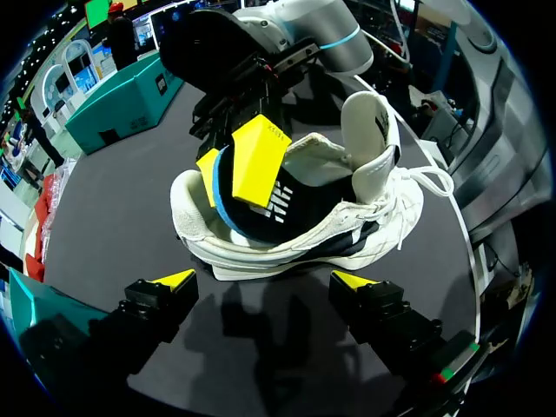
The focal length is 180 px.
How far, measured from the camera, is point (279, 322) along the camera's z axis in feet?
0.558

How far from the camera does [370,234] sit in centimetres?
15.7

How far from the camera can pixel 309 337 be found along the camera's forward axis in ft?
0.527

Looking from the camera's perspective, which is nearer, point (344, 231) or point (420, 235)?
point (344, 231)

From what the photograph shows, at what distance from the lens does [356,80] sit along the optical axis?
486 mm

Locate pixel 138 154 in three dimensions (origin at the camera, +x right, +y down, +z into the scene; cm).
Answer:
(-27.9, -11.2, 29.7)

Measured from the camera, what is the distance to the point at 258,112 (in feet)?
0.264

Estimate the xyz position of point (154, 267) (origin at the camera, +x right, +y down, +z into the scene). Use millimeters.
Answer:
(-155, 77, 195)

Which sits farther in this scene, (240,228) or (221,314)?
(221,314)

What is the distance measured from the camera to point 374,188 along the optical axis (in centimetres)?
10.0

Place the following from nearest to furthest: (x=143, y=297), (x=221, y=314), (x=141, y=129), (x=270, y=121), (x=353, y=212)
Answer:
(x=143, y=297) → (x=270, y=121) → (x=353, y=212) → (x=221, y=314) → (x=141, y=129)

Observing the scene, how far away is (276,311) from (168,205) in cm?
20.4

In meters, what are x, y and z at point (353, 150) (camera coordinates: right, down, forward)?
(0.064, -0.046, 0.132)

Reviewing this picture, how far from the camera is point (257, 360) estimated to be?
148 millimetres

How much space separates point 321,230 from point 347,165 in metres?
0.082

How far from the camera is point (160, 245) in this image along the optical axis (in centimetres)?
21.0

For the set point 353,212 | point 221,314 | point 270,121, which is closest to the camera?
point 270,121

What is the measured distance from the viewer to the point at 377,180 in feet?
0.298

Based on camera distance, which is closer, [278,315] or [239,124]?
[239,124]

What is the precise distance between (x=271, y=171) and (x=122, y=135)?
0.478 m

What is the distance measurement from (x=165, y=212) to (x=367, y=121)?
26.2cm

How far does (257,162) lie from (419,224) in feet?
0.923

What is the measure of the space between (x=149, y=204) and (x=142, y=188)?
4.4 centimetres
